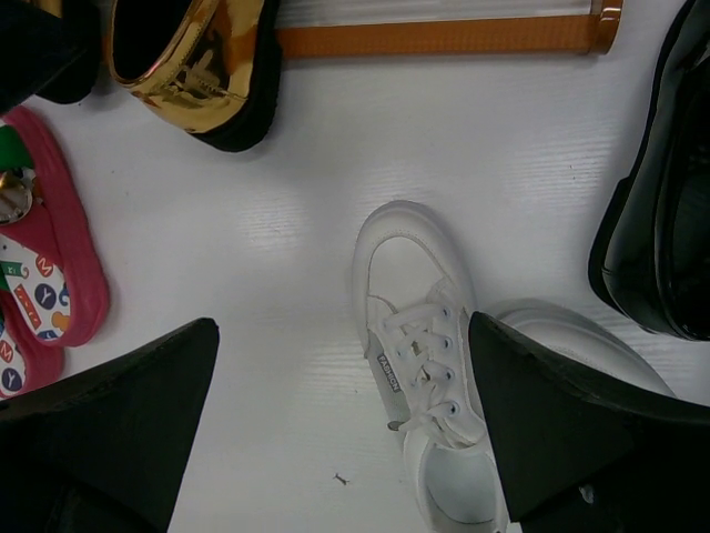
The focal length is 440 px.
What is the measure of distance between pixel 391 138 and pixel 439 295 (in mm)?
130

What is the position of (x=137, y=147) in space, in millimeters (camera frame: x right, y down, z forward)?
(-203, -112, 400)

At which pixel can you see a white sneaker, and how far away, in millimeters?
(416, 333), 278 millimeters

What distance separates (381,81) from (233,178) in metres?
0.146

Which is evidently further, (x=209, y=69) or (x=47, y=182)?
(x=47, y=182)

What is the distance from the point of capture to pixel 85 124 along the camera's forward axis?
414 millimetres

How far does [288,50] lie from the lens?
328 mm

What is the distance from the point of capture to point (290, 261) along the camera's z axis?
36.7 centimetres

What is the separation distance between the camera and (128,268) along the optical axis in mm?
417

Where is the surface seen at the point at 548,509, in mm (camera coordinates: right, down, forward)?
(39, 49, 90)

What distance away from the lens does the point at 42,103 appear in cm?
42.7

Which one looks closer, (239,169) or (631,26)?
(631,26)

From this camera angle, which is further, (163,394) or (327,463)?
(327,463)

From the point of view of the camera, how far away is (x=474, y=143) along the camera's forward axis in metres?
0.315

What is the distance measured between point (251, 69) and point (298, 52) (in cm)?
5.3

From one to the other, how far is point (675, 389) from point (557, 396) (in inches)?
11.00

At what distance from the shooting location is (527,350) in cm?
10.8

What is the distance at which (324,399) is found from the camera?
0.371 meters
